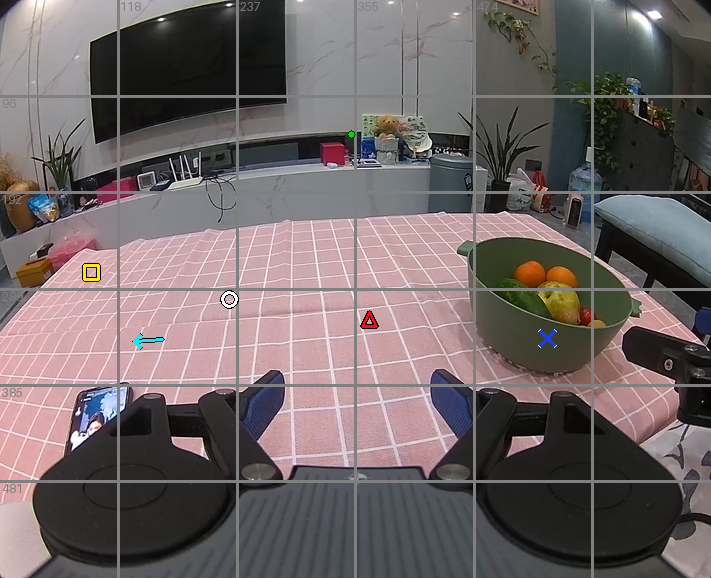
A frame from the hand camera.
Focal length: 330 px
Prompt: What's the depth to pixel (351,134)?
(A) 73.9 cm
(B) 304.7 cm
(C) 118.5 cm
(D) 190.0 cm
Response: D

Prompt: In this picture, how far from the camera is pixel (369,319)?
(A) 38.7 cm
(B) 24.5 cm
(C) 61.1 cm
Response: A

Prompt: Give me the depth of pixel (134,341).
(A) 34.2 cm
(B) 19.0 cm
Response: A

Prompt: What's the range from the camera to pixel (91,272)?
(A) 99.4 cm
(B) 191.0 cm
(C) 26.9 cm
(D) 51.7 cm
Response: D

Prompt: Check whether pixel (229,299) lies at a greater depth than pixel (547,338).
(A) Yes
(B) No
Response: A

